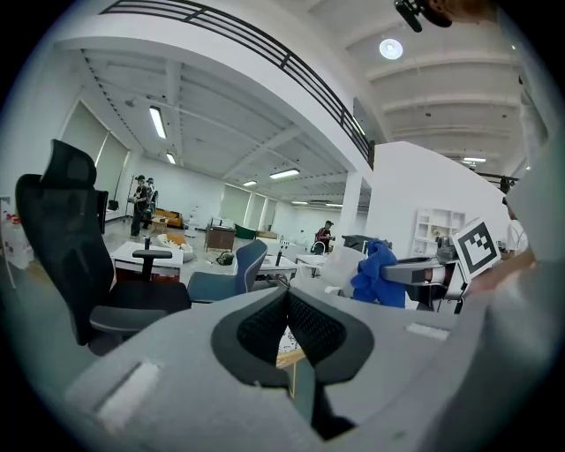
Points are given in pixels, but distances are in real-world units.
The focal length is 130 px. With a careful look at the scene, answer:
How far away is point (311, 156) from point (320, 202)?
9.121 feet

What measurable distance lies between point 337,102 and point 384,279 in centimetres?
332.4

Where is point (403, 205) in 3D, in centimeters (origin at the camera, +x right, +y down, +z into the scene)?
(266.9, -39.9, 241.1)

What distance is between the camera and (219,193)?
5.042 m

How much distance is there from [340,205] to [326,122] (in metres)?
3.881

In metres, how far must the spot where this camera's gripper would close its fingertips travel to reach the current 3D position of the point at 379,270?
0.184

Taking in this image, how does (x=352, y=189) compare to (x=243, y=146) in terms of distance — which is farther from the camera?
(x=243, y=146)

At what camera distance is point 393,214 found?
8.401 feet

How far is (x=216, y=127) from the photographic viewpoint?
223.1 centimetres

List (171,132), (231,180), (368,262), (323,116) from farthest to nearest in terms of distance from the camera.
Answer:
(231,180)
(171,132)
(323,116)
(368,262)

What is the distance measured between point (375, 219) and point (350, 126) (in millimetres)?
2243

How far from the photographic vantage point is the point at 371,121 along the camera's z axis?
301.4cm

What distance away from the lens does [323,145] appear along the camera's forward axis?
1.894 meters

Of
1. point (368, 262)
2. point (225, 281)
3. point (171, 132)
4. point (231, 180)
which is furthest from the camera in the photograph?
point (231, 180)

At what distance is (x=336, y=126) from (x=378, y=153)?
2052mm

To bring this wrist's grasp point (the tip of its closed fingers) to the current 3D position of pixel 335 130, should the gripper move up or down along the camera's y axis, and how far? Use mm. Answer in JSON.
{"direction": "up", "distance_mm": 1533}

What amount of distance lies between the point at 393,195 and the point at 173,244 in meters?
4.957

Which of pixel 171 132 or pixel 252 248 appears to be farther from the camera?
pixel 171 132

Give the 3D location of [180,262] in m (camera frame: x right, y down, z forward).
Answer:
(-0.873, 0.336, 0.941)

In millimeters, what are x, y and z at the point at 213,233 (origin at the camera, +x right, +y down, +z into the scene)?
(-1969, 293, 3461)

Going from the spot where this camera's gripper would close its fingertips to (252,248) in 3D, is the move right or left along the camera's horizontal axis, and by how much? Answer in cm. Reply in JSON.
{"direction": "left", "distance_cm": 25.5}

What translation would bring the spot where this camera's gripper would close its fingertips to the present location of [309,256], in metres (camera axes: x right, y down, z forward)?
(0.477, 0.588, 2.378)

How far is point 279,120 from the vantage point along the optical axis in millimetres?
1847

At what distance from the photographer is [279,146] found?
2639 millimetres

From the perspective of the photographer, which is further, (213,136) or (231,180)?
(231,180)

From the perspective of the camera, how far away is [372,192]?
2.976 meters

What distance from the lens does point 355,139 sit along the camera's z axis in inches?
104.09
